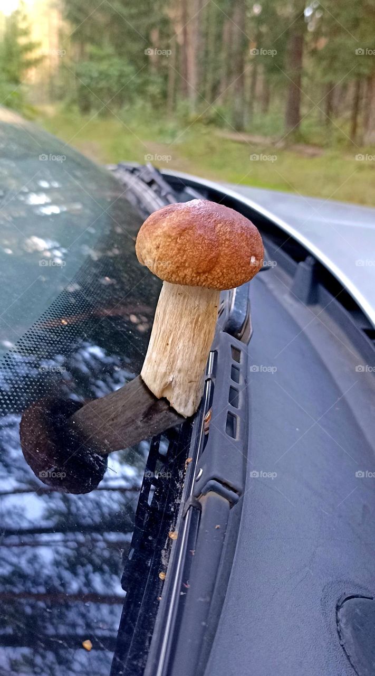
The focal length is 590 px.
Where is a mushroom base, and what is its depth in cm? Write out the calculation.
Pixel: (181, 345)
Endpoints: (174, 409), (189, 287)
Size in pixels = √((189 − 174)² + (409 − 287)²) = 123 px
True size ≈ 7.5 cm
Distance from the camera = focal length × true size ÷ size in pixels = 590 × 7.5 ÷ 123 = 36.0 cm
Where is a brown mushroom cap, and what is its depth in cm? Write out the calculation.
Pixel: (200, 245)
Endpoints: (137, 237), (262, 253)
Size in pixels = √((262 − 137)² + (253 − 237)²) = 126 px
True size ≈ 7.1 cm
Distance from the camera = focal length × true size ÷ size in pixels = 590 × 7.1 ÷ 126 = 33.2 cm
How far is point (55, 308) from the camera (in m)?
0.369
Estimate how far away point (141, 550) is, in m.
0.286
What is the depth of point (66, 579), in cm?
26.7
